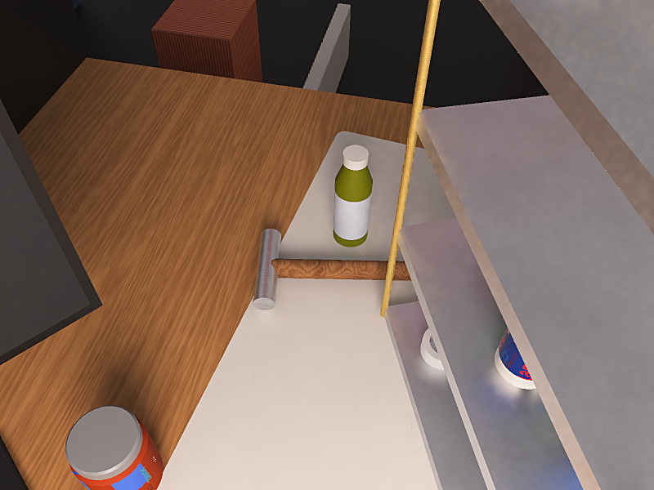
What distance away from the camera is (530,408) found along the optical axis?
46.0 centimetres

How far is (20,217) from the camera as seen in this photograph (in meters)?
0.418

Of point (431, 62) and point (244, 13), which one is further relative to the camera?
point (431, 62)

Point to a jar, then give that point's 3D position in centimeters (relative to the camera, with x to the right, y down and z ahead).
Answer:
[113,451], at (-18.3, 17.7, 49.6)

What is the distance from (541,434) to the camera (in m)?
0.447

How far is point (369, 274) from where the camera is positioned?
72.1cm

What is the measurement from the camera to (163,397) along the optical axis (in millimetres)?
633

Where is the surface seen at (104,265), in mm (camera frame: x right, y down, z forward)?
(-288, 27, 749)

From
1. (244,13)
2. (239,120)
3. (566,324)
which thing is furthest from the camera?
(244,13)

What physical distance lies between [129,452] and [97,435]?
0.034m

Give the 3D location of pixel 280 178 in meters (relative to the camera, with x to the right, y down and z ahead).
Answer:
(-0.068, -0.099, 0.859)

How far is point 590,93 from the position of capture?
0.820ft

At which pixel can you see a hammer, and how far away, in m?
[310,269], 0.720 m

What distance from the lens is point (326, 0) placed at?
2611 mm

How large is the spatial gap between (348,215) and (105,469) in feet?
1.289

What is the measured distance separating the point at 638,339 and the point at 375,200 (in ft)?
1.707

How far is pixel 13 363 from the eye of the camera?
65.7 centimetres

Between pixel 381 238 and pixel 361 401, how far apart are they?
0.237 meters

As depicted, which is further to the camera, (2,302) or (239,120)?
(239,120)
